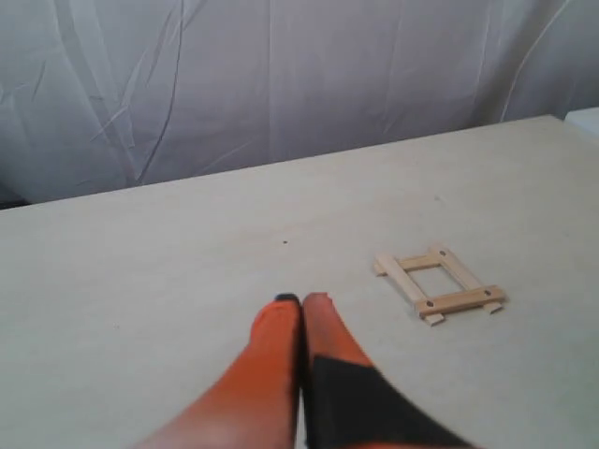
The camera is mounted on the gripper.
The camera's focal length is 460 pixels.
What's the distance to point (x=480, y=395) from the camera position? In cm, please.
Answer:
44.7
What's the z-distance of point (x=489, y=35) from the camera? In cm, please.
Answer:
93.6
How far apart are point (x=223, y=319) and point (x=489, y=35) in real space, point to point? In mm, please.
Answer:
792
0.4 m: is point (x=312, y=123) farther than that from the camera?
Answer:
Yes
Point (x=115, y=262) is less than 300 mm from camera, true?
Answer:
No
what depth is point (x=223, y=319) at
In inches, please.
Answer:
19.5
